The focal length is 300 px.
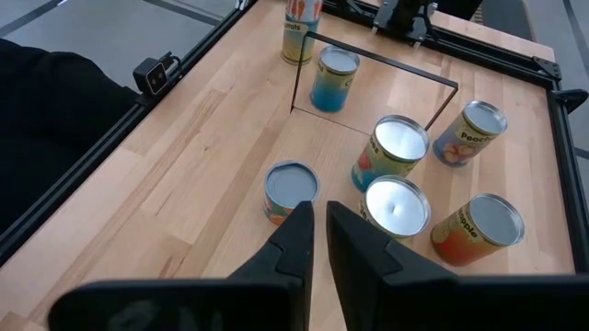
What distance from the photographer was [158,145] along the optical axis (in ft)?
1.56

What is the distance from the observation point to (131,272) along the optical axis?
0.37 m

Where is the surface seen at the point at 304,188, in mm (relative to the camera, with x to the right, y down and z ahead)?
(14, 27, 355)

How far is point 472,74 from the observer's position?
0.69 m

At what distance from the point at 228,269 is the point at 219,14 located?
2127 millimetres

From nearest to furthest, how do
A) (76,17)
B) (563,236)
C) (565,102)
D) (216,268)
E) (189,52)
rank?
(216,268) < (563,236) < (189,52) < (565,102) < (76,17)

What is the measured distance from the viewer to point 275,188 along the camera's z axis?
0.35m

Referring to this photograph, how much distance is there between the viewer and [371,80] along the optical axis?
0.62m

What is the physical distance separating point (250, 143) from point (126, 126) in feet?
0.67

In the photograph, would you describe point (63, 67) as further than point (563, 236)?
Yes

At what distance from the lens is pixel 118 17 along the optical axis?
190.4 centimetres

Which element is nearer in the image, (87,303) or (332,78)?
(87,303)

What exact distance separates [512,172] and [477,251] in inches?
9.89

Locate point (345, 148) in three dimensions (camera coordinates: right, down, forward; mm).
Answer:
(82, -26, 459)

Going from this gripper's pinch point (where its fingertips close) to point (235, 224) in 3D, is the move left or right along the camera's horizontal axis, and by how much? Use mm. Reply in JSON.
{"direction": "left", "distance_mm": 82}

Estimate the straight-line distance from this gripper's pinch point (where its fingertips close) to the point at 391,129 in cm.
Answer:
28.5

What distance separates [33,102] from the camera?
1.977ft

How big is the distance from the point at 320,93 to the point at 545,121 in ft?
1.62

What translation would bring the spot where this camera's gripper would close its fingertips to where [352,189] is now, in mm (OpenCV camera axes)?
(73, 16, 312)

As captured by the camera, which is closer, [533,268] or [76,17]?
[533,268]

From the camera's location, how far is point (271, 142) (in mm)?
504

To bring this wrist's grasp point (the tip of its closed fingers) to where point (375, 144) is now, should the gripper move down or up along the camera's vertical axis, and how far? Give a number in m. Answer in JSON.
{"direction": "up", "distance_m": 0.043}

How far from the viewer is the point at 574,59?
2.28 meters

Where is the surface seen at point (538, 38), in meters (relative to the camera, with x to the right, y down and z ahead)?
(1.984, -1.024, 2.385)

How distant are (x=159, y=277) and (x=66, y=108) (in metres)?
0.47

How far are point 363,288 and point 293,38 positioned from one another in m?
0.58

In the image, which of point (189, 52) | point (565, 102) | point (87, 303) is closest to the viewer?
point (87, 303)
